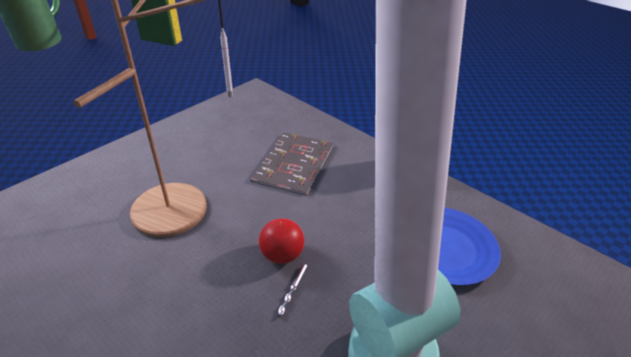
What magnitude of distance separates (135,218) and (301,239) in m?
0.328

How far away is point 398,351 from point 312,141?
61.5cm

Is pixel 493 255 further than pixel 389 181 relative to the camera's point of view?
Yes

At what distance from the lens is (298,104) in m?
1.205

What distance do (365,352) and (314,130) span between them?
607mm

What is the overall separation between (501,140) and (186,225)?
204.1 cm

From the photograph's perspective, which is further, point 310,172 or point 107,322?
point 310,172

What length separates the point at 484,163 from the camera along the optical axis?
7.453 feet

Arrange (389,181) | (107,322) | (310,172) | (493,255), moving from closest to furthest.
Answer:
(389,181), (107,322), (493,255), (310,172)

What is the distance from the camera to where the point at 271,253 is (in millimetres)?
752

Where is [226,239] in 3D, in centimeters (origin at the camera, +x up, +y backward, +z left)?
(-11.3, -83.3, 16.4)

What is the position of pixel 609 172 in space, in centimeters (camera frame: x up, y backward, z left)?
(3.1, -224.2, -146.1)

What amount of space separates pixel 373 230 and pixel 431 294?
327 millimetres

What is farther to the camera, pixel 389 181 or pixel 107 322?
pixel 107 322

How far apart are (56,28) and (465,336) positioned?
2.571 ft

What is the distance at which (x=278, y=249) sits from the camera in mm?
747

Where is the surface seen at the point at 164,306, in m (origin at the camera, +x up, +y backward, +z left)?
(-0.206, -0.721, 0.241)

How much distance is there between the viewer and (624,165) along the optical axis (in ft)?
7.502

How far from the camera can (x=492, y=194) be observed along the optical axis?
6.877ft

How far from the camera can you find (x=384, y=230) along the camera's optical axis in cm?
48.6

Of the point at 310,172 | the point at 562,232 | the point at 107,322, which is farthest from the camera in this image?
the point at 562,232

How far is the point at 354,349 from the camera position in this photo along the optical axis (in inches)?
25.01

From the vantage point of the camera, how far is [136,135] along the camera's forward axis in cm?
107.9
